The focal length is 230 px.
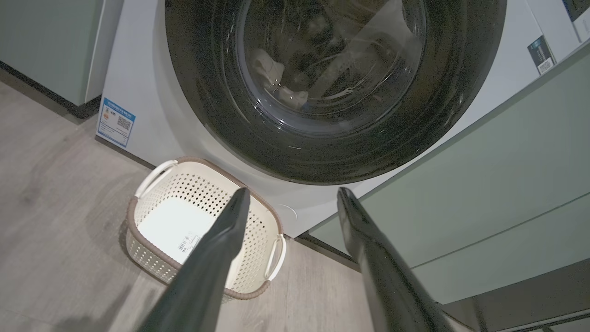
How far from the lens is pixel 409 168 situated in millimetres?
493

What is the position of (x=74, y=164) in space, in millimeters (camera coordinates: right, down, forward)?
(-496, 8, 498)

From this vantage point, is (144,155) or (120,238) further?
(144,155)

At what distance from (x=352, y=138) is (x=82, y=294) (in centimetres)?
55.5

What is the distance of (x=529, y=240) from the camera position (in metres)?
0.640

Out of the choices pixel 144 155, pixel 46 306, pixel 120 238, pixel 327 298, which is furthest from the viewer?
pixel 327 298

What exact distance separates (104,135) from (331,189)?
56.7 cm

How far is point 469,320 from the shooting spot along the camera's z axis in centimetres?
115.4

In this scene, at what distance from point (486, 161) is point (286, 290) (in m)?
0.582

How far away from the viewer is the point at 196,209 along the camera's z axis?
1.920 feet

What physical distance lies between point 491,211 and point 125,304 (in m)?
0.852

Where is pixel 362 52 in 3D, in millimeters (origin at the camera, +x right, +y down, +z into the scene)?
(120, -187, 382)

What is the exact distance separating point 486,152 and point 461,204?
0.551 ft

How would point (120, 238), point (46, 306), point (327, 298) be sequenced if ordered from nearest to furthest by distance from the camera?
point (46, 306)
point (120, 238)
point (327, 298)

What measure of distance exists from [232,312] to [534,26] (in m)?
0.759

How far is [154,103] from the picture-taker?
451mm

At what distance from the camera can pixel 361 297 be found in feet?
2.657

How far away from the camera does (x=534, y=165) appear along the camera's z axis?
458 mm

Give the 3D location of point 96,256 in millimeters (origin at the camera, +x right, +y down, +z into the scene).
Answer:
(-372, 181, 415)

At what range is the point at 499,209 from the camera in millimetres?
559

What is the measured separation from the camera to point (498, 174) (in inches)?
18.93

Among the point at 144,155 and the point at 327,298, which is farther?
the point at 327,298

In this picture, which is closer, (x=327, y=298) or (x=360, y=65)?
(x=360, y=65)
